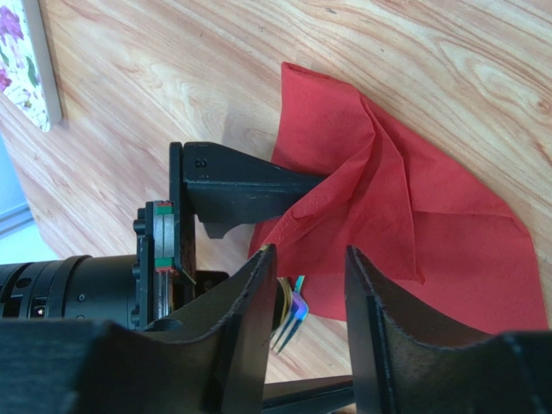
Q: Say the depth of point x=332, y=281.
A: 9.3 inches
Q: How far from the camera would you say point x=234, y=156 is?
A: 7.1 inches
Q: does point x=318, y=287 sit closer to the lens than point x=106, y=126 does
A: yep
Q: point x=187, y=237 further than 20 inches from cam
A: nope
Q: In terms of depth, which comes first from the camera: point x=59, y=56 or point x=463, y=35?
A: point x=463, y=35
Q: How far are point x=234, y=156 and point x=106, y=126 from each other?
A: 8.6 inches
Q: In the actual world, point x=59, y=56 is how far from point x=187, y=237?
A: 10.3 inches
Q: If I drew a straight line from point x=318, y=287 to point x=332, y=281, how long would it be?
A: 0.7 inches
